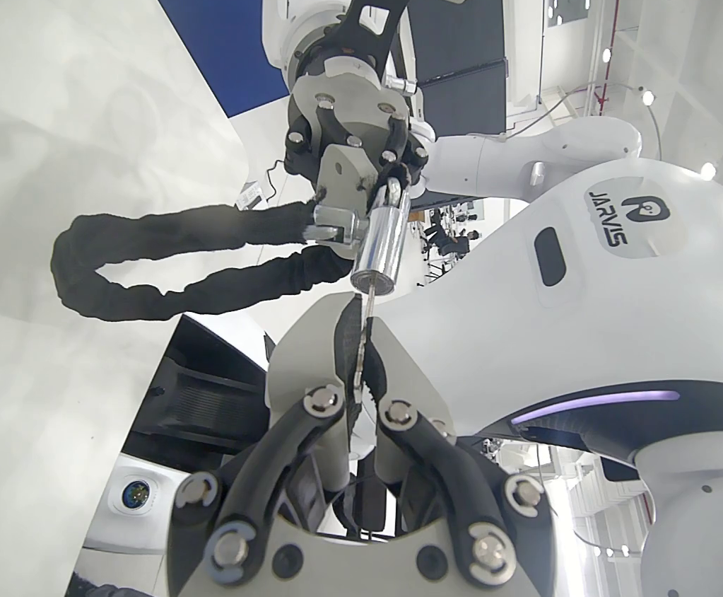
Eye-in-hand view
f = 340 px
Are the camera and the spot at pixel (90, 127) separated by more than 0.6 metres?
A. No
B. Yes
A
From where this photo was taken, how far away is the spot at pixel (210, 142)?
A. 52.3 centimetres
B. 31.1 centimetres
A
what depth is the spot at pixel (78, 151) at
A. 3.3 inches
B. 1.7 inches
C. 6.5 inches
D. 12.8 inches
D
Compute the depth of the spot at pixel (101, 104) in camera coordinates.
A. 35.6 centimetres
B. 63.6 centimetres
A
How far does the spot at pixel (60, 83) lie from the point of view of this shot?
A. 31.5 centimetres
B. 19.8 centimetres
A
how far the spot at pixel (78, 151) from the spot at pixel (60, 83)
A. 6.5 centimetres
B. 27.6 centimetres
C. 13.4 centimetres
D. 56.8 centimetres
A
